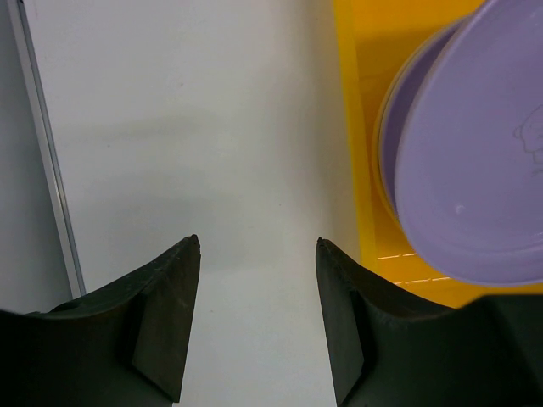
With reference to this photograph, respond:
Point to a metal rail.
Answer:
(47, 170)

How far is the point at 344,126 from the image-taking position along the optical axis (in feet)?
0.974

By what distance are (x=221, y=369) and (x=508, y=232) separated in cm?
28.5

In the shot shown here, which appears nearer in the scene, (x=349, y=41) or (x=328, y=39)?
(x=349, y=41)

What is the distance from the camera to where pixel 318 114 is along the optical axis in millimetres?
297

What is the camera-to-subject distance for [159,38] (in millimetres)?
296

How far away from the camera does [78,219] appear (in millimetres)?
325

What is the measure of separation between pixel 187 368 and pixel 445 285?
0.269 meters

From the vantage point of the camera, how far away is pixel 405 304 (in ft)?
0.240

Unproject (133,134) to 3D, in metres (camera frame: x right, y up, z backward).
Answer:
(-0.132, 0.065, -0.310)

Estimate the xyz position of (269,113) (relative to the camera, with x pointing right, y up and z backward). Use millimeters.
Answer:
(-5, 82, -299)

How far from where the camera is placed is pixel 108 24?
29.7 cm

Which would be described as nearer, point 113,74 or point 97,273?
point 113,74

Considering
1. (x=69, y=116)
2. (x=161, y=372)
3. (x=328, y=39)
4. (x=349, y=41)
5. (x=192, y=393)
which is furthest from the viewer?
(x=192, y=393)

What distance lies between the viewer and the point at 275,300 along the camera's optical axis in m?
0.324

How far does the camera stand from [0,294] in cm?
33.7

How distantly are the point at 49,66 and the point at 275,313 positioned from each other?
0.315m

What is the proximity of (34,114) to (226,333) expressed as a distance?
282 mm
